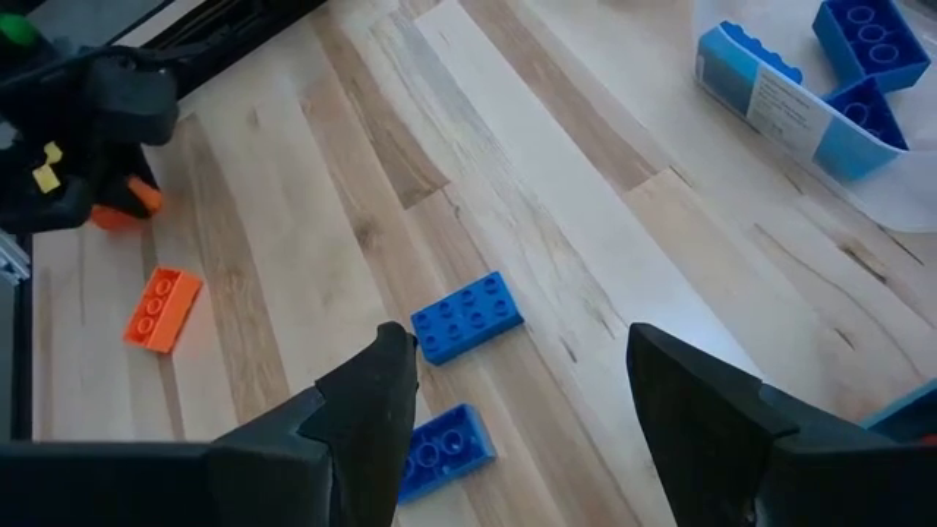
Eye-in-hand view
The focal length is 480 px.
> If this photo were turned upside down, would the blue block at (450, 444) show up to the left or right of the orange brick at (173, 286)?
left
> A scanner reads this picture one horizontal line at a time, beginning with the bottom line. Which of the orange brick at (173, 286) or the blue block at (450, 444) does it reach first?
the blue block
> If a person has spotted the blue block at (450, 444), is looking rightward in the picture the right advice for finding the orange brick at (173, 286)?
no
